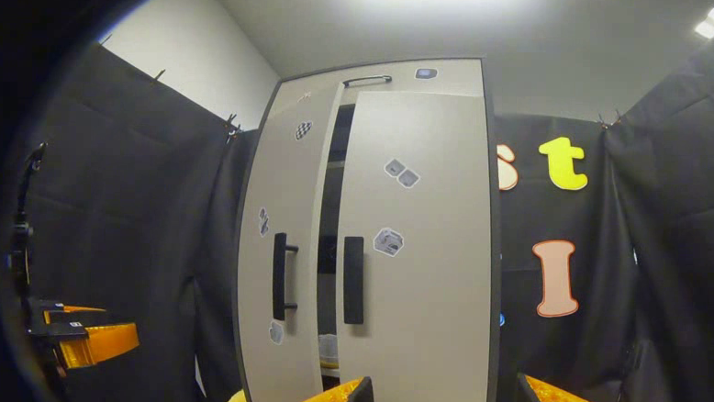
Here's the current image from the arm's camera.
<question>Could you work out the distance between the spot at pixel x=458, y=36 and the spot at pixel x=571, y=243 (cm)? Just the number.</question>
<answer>192.8</answer>
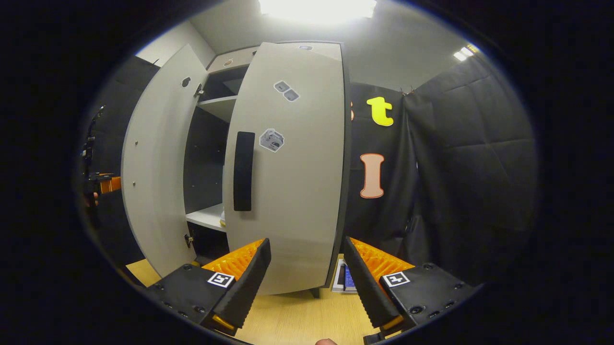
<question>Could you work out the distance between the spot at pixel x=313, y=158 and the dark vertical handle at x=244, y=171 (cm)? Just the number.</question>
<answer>14.8</answer>
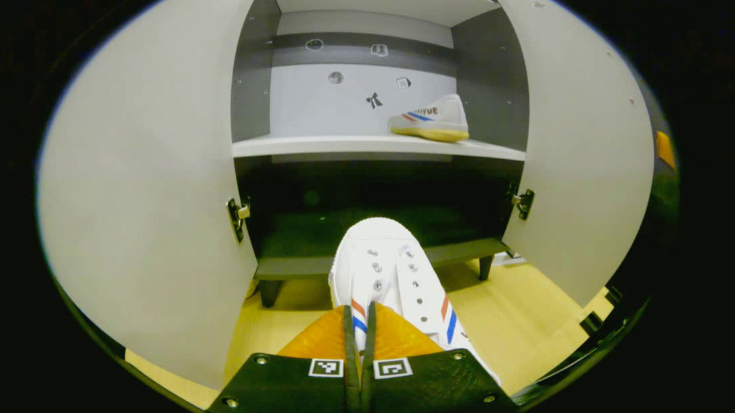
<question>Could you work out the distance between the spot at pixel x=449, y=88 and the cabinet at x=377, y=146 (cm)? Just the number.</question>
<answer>45.9</answer>
